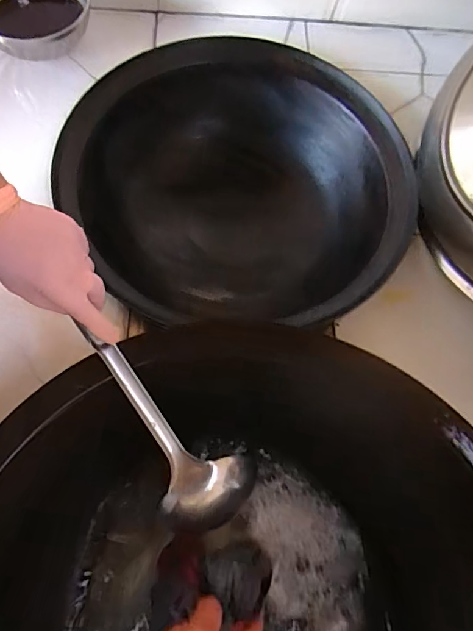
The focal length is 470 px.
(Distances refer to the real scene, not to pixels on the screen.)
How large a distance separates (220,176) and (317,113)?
17.7cm

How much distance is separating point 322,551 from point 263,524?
0.074 m

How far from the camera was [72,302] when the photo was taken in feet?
1.258

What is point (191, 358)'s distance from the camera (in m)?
0.526

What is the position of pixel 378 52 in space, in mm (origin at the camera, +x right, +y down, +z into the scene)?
(225, -441, 733)

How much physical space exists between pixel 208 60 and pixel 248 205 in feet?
0.768

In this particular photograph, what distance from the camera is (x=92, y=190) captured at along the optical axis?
612 mm

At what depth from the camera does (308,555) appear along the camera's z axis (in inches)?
24.03

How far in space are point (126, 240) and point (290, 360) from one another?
295 millimetres

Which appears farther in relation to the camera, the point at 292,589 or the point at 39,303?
the point at 292,589

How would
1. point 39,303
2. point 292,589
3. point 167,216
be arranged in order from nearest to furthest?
point 39,303 < point 292,589 < point 167,216

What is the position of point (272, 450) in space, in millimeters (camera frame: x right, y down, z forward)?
(38, 159, 624)

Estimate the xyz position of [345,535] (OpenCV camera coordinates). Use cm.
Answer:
(12.3, 25.3, 62.2)

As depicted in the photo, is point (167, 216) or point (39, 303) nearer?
point (39, 303)

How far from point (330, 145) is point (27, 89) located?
0.484 meters

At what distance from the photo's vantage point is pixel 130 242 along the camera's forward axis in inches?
25.31

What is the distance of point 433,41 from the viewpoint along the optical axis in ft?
2.506

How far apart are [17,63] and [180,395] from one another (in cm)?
54.9

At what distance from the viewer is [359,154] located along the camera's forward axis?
27.23 inches

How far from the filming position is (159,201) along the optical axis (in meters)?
0.681

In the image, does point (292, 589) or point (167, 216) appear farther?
point (167, 216)

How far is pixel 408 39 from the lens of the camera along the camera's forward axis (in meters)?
0.731

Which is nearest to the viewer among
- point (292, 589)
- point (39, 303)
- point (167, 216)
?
point (39, 303)
